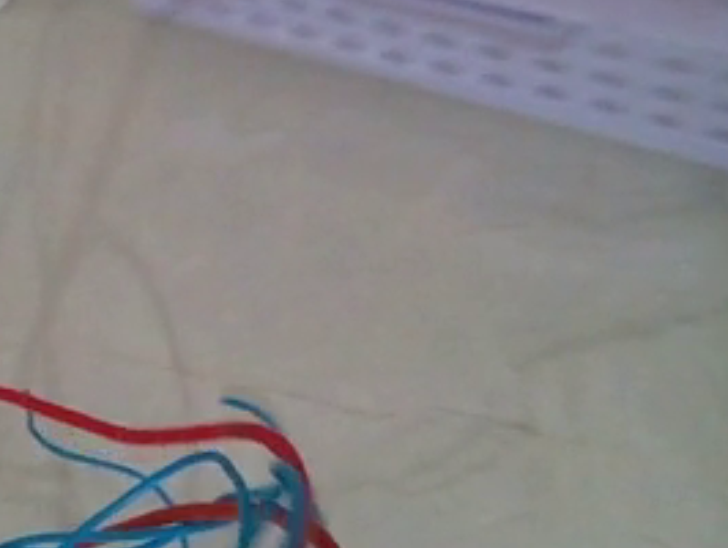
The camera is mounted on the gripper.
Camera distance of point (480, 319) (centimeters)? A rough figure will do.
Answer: About 31 centimeters.
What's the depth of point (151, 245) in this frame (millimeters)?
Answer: About 329 millimeters from the camera.
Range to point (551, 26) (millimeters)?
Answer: Roughly 256 millimeters from the viewpoint.
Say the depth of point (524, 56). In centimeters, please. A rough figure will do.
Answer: Maybe 29 centimeters.
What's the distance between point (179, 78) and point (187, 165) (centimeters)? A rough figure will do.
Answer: roughly 3 centimeters
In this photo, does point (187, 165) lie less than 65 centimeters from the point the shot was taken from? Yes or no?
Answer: Yes.
